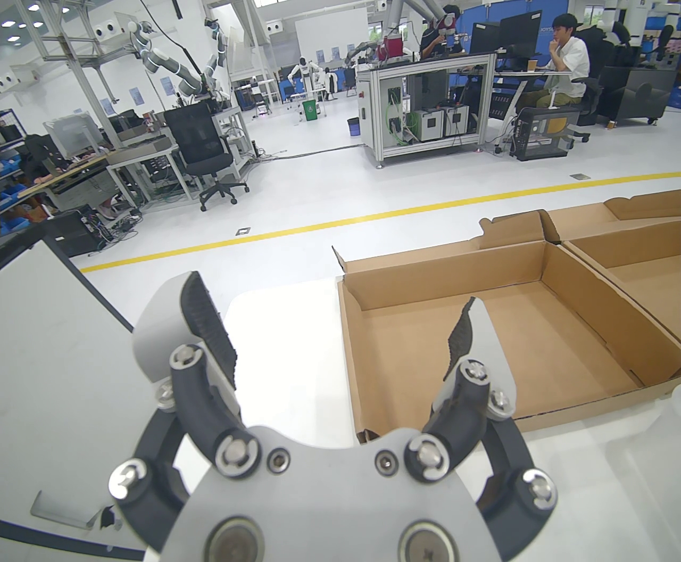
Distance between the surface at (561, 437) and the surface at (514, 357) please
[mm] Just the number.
94
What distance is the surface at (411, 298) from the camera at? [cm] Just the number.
40.1
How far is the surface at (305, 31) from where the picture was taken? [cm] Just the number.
479.3
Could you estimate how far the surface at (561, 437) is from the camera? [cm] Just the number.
23.1
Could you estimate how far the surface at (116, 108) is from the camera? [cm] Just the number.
365.5
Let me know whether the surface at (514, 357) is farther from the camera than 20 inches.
No
